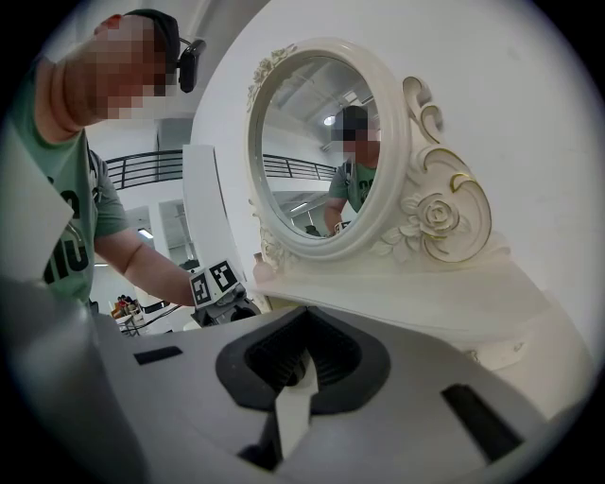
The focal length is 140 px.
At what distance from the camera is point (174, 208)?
2637mm

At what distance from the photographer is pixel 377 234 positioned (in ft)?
0.829

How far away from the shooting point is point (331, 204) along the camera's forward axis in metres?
0.363

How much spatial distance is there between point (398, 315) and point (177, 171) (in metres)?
4.163

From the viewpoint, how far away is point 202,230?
870 millimetres

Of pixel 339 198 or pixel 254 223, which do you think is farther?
pixel 254 223

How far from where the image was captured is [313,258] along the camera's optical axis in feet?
1.243

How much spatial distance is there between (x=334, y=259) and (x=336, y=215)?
0.370 ft

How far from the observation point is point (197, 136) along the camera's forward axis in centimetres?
155.9

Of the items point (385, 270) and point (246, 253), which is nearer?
point (385, 270)

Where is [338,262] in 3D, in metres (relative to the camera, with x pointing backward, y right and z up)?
(-0.330, 0.082, -0.057)

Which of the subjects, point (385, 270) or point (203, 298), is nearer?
point (203, 298)

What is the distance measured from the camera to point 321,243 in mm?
355

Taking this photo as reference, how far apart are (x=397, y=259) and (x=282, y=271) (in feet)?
1.271

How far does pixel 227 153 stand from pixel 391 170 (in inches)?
37.14

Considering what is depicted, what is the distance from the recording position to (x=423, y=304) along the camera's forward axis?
14.6 centimetres

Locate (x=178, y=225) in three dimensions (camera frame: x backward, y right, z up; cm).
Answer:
(-339.6, -372.5, 37.9)
